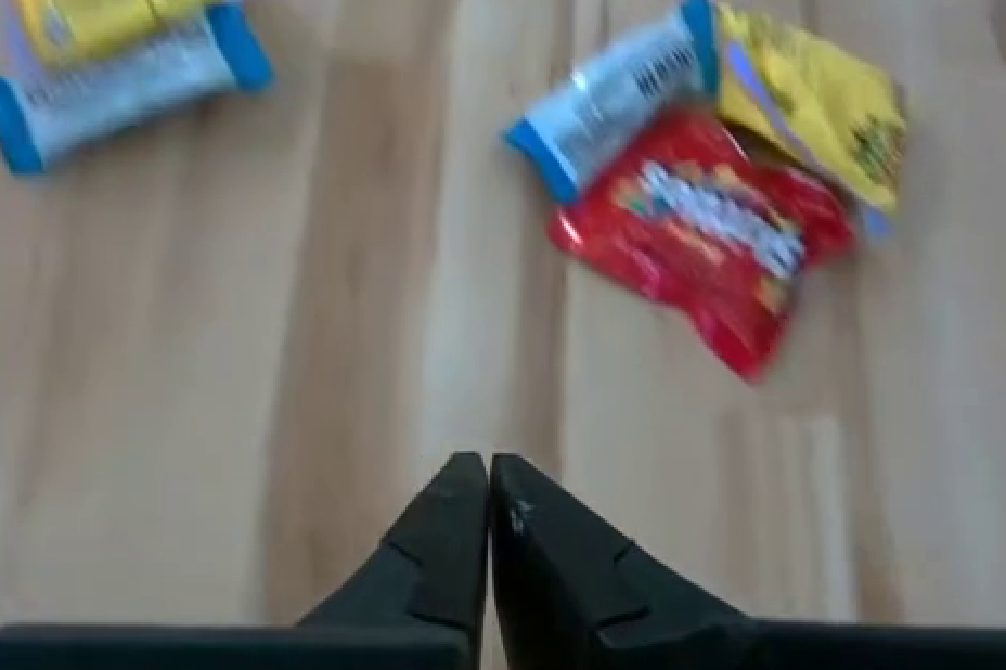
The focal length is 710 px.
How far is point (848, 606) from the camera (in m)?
0.203
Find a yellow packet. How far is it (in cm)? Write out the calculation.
Position in the image: (805, 94)
Endpoints: (719, 25), (898, 169)
Size in the image = √((898 - 719)² + (169 - 25)²) = 230 px
Actual size ≈ 7.5 cm
Depth = focal length × actual size / size in the image = 710 × 7.5 / 230 = 23.2 cm
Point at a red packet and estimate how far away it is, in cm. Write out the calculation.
Position in the image: (699, 224)
Endpoints: (617, 161), (795, 289)
Size in the image = √((795 - 617)² + (289 - 161)²) = 219 px
Actual size ≈ 7.0 cm
Depth = focal length × actual size / size in the image = 710 × 7.0 / 219 = 22.7 cm
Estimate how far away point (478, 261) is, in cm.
22.9
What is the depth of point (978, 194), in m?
0.247
